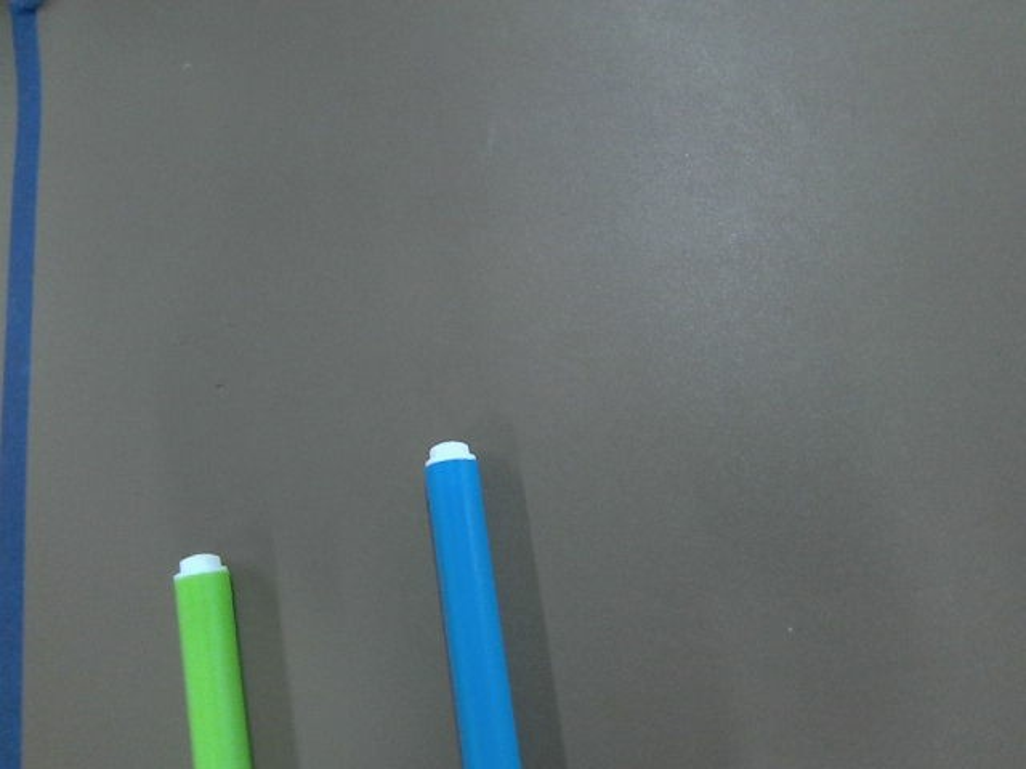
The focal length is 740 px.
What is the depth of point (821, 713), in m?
0.200
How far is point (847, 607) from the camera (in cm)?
20.6
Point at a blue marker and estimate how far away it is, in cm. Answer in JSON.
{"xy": [486, 724], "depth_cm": 19.9}
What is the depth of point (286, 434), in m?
0.241
